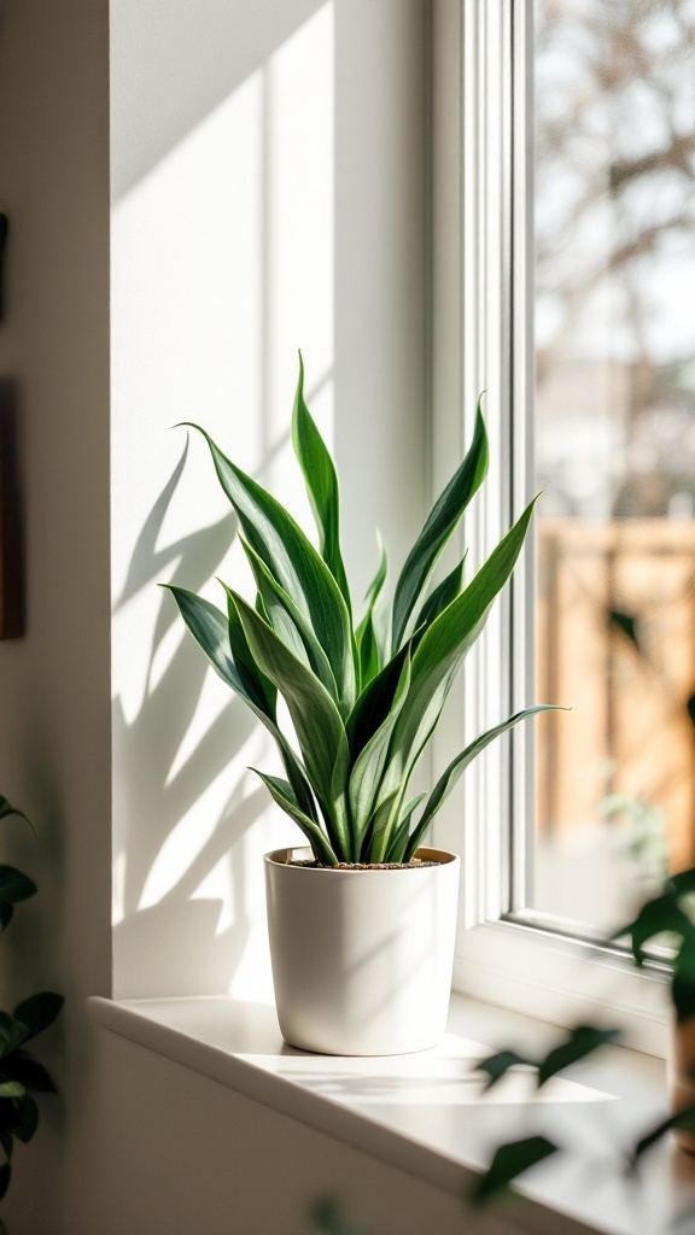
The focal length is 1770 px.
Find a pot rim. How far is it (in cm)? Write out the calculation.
Pixel: (355, 870)
Edges: (263, 860), (459, 860)
Apparent size = 459 − 263 = 196 px
Physical size ≈ 15.4 cm
Distance = focal length × physical size / apparent size = 1770 × 15.4 / 196 = 139.1 cm
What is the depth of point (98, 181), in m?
1.433
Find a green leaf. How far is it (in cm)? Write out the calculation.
Pixel: (448, 654)
Edges: (381, 800), (535, 498)
Apparent size = √((535 − 381)² + (800 − 498)²) = 339 px
Physical size ≈ 25.0 cm
Distance = focal length × physical size / apparent size = 1770 × 25.0 / 339 = 130.5 cm
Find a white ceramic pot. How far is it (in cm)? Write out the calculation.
Pixel: (361, 953)
Edges: (349, 868), (374, 1053)
Apparent size = √((374 − 349)² + (1053 − 868)²) = 187 px
Physical size ≈ 13.9 cm
Distance = focal length × physical size / apparent size = 1770 × 13.9 / 187 = 131.6 cm
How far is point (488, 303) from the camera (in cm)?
153.4
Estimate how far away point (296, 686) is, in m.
1.300
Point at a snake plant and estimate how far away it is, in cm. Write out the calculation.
Pixel: (344, 656)
Edges: (299, 356), (369, 864)
Apparent size = √((369 − 299)² + (864 − 356)²) = 513 px
Physical size ≈ 39.2 cm
Distance = focal length × physical size / apparent size = 1770 × 39.2 / 513 = 135.3 cm
